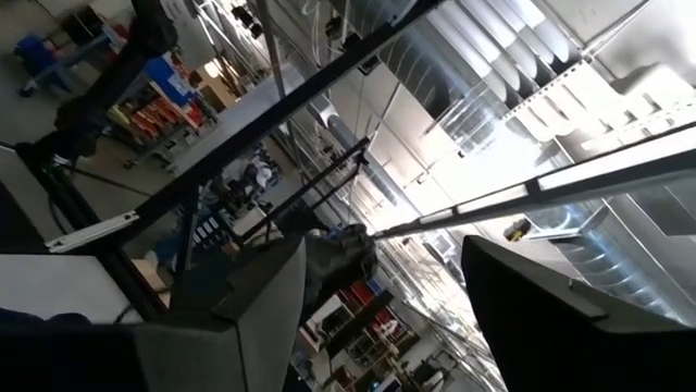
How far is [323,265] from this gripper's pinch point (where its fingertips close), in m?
0.37

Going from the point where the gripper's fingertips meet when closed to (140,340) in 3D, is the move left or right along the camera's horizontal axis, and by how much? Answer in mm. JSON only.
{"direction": "left", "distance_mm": 32}

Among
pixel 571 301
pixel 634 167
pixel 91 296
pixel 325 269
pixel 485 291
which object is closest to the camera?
pixel 571 301

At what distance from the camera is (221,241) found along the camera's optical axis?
108.24 inches

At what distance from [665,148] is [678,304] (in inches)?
62.02

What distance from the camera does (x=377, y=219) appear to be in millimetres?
4876

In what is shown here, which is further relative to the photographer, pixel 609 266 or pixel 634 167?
pixel 609 266

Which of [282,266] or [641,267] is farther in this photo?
[641,267]

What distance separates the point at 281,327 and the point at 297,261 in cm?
1.8

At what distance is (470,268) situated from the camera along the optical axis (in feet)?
0.32

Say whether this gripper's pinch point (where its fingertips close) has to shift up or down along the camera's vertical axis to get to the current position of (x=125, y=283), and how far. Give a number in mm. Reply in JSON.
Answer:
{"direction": "down", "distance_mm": 171}

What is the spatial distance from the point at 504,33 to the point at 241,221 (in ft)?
7.73

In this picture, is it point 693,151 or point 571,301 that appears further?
point 693,151

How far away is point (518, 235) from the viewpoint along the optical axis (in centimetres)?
314.7

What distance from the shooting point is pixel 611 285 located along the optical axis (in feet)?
7.83

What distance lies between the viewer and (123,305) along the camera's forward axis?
2.284 feet

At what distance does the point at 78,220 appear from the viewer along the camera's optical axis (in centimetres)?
76.4

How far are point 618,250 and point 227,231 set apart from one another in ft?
9.04

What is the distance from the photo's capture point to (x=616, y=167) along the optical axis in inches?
59.95

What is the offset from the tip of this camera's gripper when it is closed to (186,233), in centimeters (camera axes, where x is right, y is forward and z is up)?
(-36.9, 66.7, -6.7)

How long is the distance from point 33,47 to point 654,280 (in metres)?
5.45

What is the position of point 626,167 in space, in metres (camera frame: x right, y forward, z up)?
(1.170, 1.462, 0.115)

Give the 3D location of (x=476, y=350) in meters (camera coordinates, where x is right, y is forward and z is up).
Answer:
(1.663, 4.530, -2.010)

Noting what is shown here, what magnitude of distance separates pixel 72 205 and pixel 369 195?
423.6 cm

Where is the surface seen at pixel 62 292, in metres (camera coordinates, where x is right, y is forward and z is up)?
(-0.471, 0.573, -0.161)

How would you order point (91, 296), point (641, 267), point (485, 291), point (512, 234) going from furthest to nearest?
point (512, 234) > point (641, 267) > point (91, 296) > point (485, 291)

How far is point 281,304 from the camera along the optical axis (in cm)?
8.5
